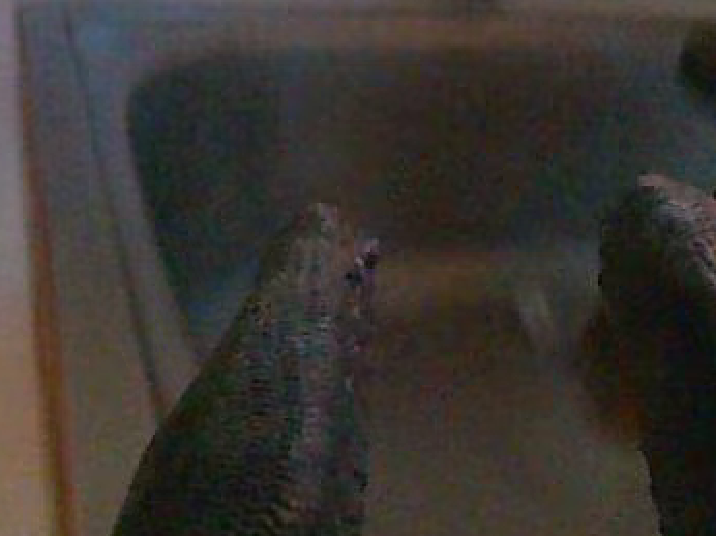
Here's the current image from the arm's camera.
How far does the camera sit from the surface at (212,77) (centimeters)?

39.6 centimeters

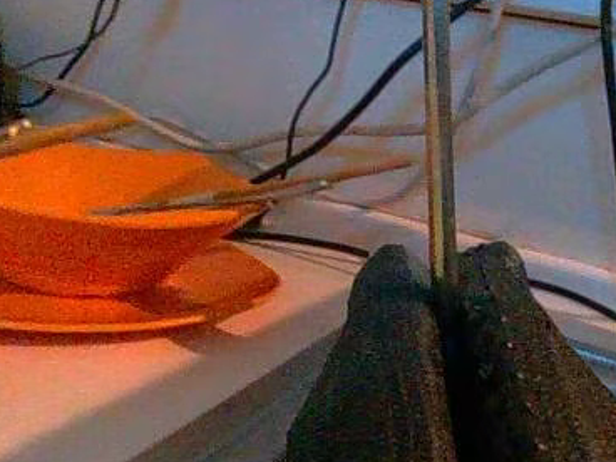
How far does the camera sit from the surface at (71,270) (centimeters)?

32.7 centimeters

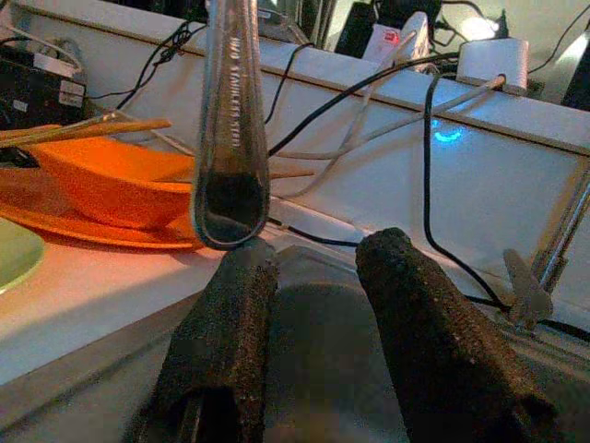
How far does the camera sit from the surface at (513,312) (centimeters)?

37.6 centimeters

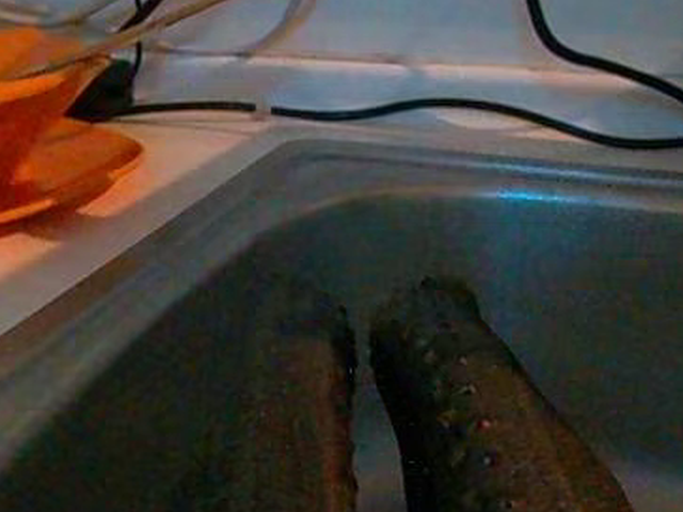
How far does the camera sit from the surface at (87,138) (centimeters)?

40.4 centimeters

